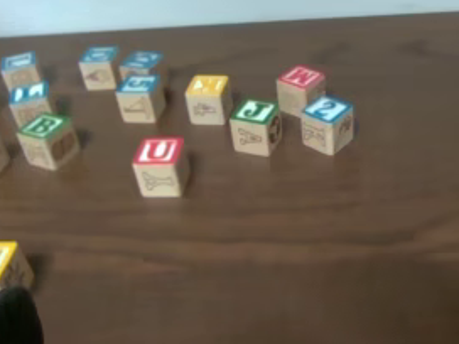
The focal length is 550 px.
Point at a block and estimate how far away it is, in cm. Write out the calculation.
Pixel: (161, 161)
Edges: (162, 139), (162, 196)
Span in the image = 196 - 139 = 57 px
Actual span ≈ 4.0 cm
Distance = focal length * actual span / span in the image = 550 * 4.0 / 57 = 38.6 cm
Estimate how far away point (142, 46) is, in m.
0.589
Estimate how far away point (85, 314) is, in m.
0.311
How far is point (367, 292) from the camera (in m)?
0.311
